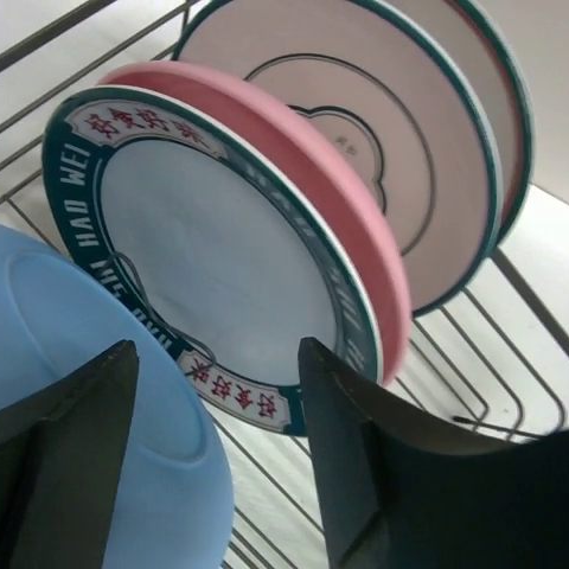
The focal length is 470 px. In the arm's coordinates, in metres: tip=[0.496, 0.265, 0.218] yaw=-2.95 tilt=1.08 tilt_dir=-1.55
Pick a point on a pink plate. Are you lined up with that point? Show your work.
Pink plate: pixel (259, 117)
Where the gripper would land if it went straight down: (146, 362)
Gap right in the picture ≈ 0.012 m
Gap up in the picture ≈ 0.075 m
Picture right, in the arm's axes = (cos(yaw), sin(yaw)) = (cos(-2.95), sin(-2.95)) = (-0.982, -0.190)
Picture up, in the arm's axes = (-sin(yaw), cos(yaw)) = (0.190, -0.982)
Move = gap right * picture right + gap up * picture up = 0.012 * (-0.982, -0.190) + 0.075 * (0.190, -0.982) = (0.002, -0.076) m
Target = tip + move = (0.496, 0.265) + (0.002, -0.076) = (0.498, 0.189) m
Length of the move = sqrt(0.002^2 + (-0.076)^2) = 0.076 m
Lined up (within 0.02 m)? 0.076 >= 0.02, so no
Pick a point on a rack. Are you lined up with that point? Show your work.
Rack: pixel (513, 379)
Where the gripper would land if it went straight down: (146, 362)
Gap right in the picture ≈ 0.332 m
Gap up in the picture ≈ -0.017 m
Picture right, in the arm's axes = (cos(yaw), sin(yaw)) = (cos(-2.95), sin(-2.95)) = (-0.982, -0.190)
Picture up, in the arm's axes = (-sin(yaw), cos(yaw)) = (0.190, -0.982)
Move = gap right * picture right + gap up * picture up = 0.332 * (-0.982, -0.190) + (-0.017) * (0.190, -0.982) = (-0.329, -0.046) m
Target = tip + move = (0.496, 0.265) + (-0.329, -0.046) = (0.167, 0.219) m
Length of the move = sqrt((-0.329)^2 + (-0.046)^2) = 0.332 m
Lined up (within 0.02 m)? 0.332 >= 0.02, so no
